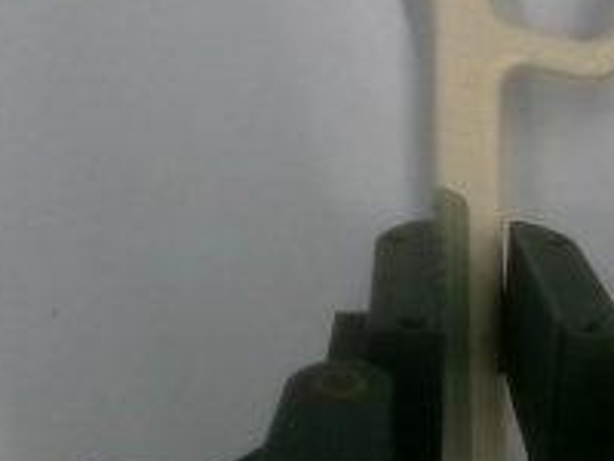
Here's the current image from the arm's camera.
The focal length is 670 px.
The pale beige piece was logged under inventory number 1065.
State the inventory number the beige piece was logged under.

The beige piece was logged under inventory number 1065.

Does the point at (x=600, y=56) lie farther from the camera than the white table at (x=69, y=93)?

no

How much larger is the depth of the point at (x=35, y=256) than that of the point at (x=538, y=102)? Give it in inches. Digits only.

1.0

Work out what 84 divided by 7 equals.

12

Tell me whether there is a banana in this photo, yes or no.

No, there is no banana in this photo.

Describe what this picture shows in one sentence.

A dark robotic gripper is closed around a flat, pale beige piece with a side branch, above a plain light grey surface.

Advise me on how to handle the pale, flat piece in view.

Grip gently; avoid bending it.

